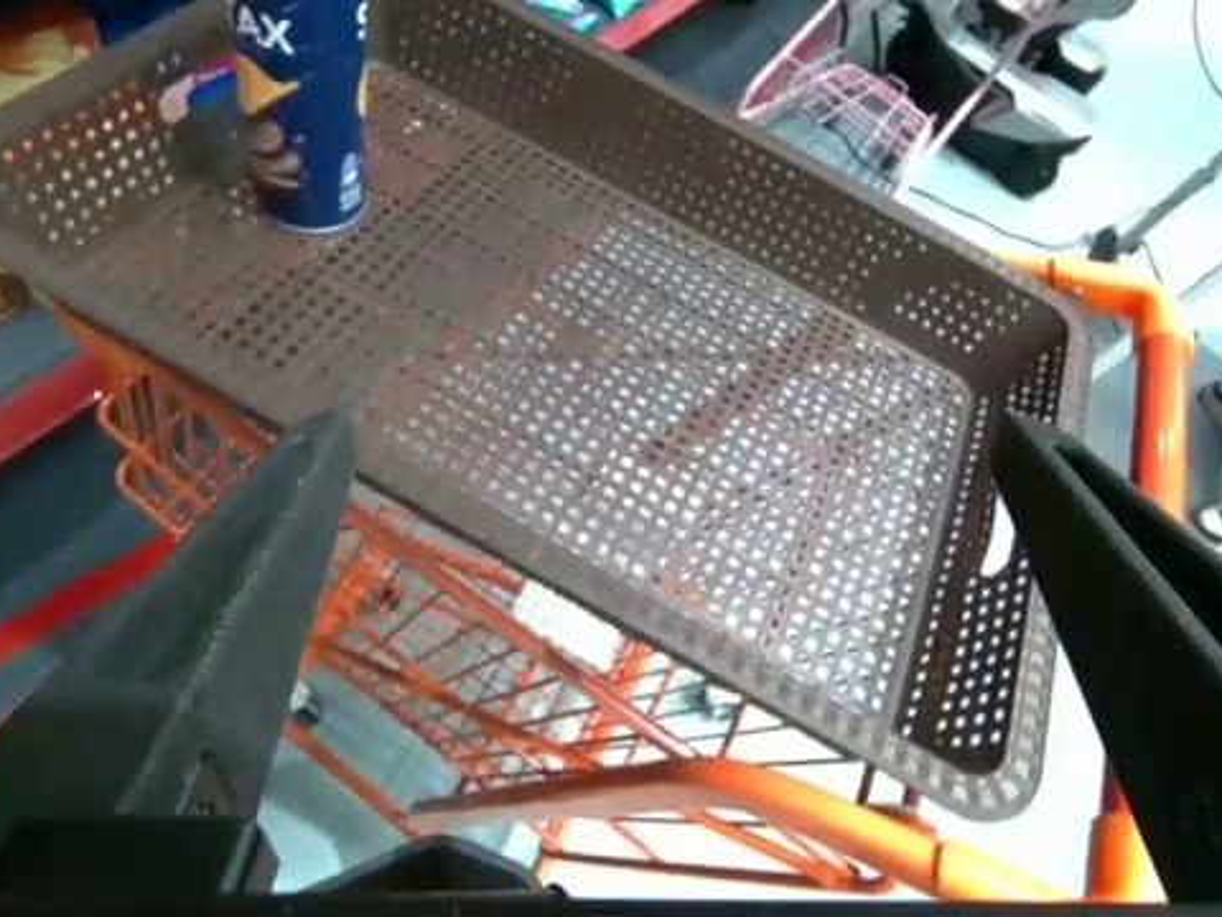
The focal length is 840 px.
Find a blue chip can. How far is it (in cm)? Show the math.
Position in the image: (309, 136)
Endpoints: (248, 115), (362, 115)
Span in the image = 362 − 248 = 114 px
Physical span ≈ 5.7 cm
Distance from the camera = focal length × physical span / span in the image = 840 × 5.7 / 114 = 42.0 cm
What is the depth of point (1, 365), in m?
0.676
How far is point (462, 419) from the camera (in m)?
0.469
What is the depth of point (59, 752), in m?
0.068
